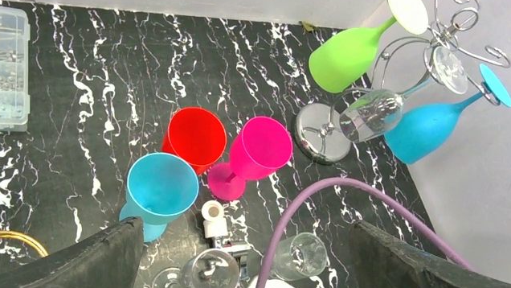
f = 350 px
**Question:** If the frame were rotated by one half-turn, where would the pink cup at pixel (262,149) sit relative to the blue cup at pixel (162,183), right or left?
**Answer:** left

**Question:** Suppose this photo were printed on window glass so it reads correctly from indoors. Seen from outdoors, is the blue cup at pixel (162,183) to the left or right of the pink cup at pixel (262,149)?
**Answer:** right

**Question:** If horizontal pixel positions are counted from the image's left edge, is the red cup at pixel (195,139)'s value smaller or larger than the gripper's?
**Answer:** smaller

